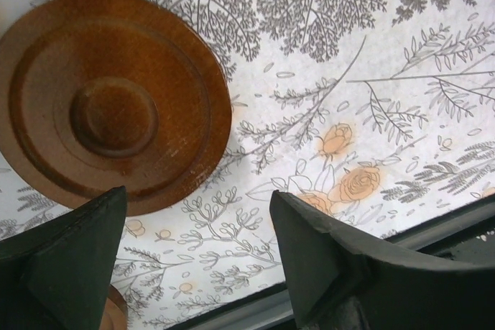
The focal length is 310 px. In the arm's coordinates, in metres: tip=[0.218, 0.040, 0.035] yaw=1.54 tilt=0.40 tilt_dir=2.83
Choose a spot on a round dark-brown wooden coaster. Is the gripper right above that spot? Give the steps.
Round dark-brown wooden coaster: pixel (108, 99)
Spot straight below the gripper: (196, 180)
Offset right in the image ~ -0.040 m
Offset up in the image ~ 0.046 m
Image right, in the arm's axes = (cos(yaw), sin(yaw)) = (cos(1.54), sin(1.54)) = (0.031, 1.000)
Image up, in the arm's axes = (-sin(yaw), cos(yaw)) = (-1.000, 0.031)
Move = offset right * image right + offset up * image up = -0.040 * (0.031, 1.000) + 0.046 * (-1.000, 0.031) = (-0.047, -0.039) m
Goal = tip + move = (0.218, 0.040) + (-0.047, -0.039) = (0.171, 0.001) m
Length of the move = sqrt((-0.047)**2 + (-0.039)**2) = 0.061 m
Lined up (within 0.02 m)? 0.061 >= 0.02, so no
